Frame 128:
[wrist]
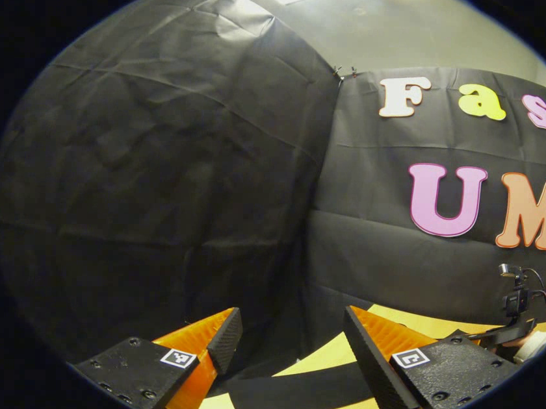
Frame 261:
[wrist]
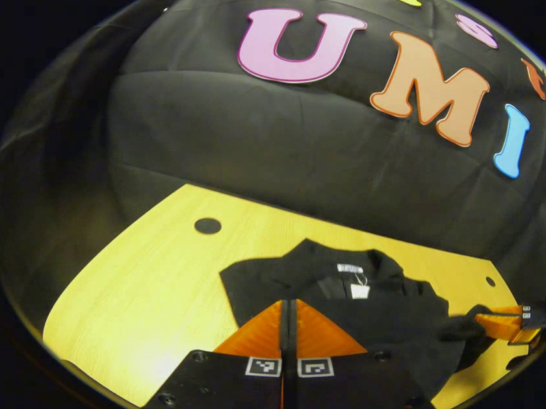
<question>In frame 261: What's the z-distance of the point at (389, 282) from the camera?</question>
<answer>Approximately 0.310 m</answer>
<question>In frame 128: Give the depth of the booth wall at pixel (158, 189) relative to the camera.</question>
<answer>Approximately 0.367 m</answer>
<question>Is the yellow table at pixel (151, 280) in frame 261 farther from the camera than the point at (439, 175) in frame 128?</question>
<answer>No</answer>
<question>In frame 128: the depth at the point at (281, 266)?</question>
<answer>Approximately 0.730 m</answer>
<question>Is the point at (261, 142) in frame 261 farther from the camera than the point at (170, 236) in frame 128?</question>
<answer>Yes</answer>
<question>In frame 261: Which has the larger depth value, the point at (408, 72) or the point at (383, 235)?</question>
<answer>The point at (383, 235)</answer>
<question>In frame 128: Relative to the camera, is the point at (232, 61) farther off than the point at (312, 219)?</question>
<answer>No</answer>
